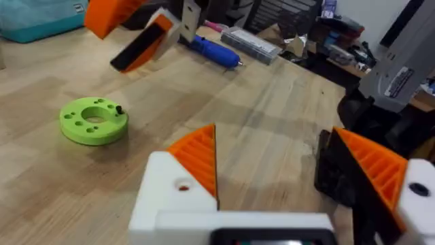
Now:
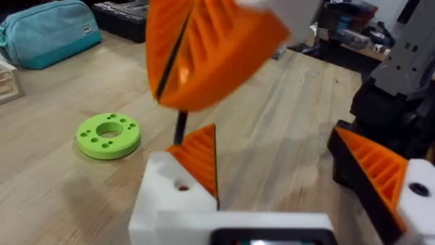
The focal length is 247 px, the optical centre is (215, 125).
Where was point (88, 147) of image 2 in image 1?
[71, 130]
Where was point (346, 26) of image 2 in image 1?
[334, 41]
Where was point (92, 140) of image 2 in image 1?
[76, 123]
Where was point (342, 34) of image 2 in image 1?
[329, 49]
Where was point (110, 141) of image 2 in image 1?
[95, 127]
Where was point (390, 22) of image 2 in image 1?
[373, 44]
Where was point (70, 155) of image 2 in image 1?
[50, 137]
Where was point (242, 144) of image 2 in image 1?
[230, 144]
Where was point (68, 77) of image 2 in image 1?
[54, 55]
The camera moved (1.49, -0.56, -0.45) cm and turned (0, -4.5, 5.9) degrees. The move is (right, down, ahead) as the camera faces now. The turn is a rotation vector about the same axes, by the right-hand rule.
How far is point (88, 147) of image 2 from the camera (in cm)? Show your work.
Match in image 1: (71, 130)
Lens distortion: small
Corrected for the turn = (71, 130) rotated by (0, 4.5, -5.9) degrees = (97, 143)
Disparity in x = 97 - 88 = 9 px, too small to triangulate
Estimated depth ≈ 33.6 cm
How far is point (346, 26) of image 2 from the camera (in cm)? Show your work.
Match in image 1: (334, 41)
Lens distortion: small
Corrected for the turn = (334, 41) rotated by (0, 4.5, -5.9) degrees = (349, 24)
Disparity in x = 349 - 346 = 3 px, too small to triangulate
Estimated depth ≈ 182.8 cm
